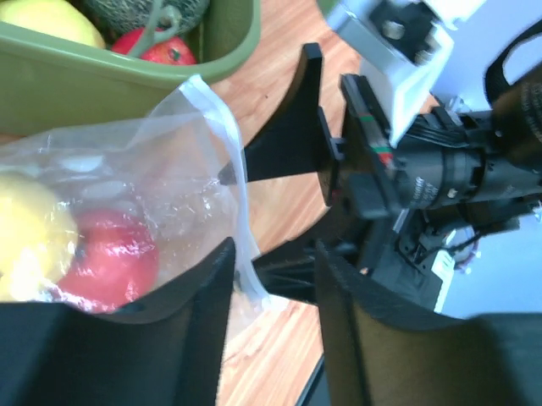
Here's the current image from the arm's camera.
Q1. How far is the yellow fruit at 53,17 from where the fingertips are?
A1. 236 millimetres

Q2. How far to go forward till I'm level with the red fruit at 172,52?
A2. 189 millimetres

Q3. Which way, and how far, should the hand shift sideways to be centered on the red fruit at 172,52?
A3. Left: 86 millimetres

